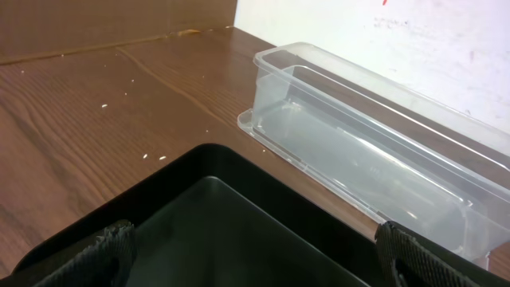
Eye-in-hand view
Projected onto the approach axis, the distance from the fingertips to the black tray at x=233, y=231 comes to 10.8 cm.
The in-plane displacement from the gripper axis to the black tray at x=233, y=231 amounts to 2.1 cm to the left and 10.6 cm down.
